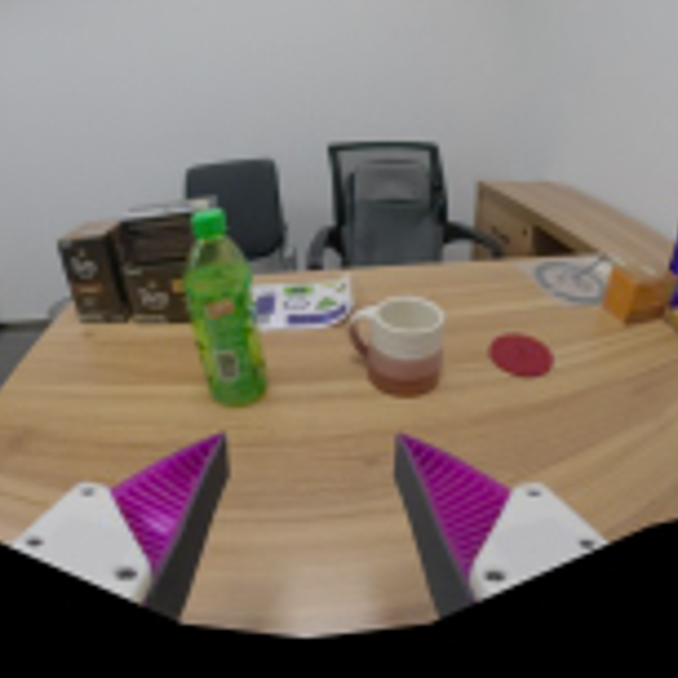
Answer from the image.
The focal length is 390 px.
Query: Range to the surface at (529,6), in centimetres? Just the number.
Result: 111.9
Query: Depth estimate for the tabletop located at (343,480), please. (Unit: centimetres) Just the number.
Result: 32.3
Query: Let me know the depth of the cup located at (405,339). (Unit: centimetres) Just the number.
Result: 37.4
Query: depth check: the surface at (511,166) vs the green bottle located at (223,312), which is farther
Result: surface at (511,166)
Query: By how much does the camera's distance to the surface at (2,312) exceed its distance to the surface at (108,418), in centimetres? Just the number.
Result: 139.2
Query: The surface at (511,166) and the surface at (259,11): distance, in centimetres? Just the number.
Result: 145.2
